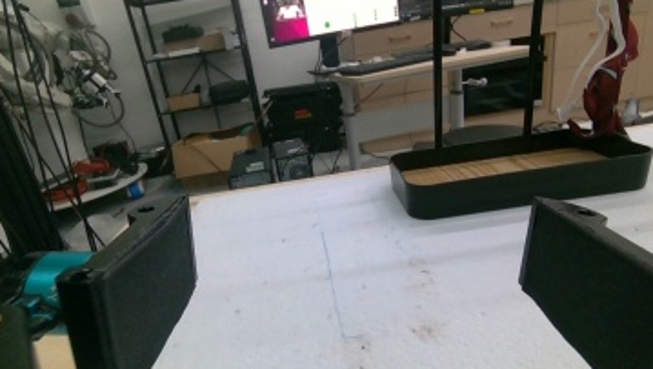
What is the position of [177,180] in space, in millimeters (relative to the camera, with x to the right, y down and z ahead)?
(-1074, -25, 2819)

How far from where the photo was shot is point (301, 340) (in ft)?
0.710

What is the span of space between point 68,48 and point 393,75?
2.509m

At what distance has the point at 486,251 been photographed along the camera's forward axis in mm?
270

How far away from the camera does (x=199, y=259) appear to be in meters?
0.319

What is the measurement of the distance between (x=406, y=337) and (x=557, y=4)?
9.997 ft

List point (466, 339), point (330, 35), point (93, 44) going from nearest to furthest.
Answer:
point (466, 339)
point (330, 35)
point (93, 44)

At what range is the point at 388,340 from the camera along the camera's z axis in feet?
0.680

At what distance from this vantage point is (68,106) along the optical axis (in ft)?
7.772

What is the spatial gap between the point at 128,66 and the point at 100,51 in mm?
205

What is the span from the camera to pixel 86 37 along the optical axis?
2.854 meters

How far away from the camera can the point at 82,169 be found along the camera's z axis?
2531mm

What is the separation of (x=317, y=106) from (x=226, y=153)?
0.705 m

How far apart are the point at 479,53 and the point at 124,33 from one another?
2639mm

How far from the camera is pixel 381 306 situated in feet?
0.767

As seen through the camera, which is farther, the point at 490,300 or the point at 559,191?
the point at 559,191

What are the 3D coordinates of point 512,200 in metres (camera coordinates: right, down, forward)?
(0.149, 0.013, 0.320)

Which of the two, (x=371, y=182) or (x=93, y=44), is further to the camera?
(x=93, y=44)

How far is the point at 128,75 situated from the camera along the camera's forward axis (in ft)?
10.144

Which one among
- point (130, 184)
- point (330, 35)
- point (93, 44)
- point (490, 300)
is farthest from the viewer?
point (93, 44)

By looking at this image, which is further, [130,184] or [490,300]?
[130,184]

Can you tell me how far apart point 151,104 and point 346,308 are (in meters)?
3.327

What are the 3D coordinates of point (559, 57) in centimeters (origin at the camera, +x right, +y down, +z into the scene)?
(157.1, -85.9, 270.6)
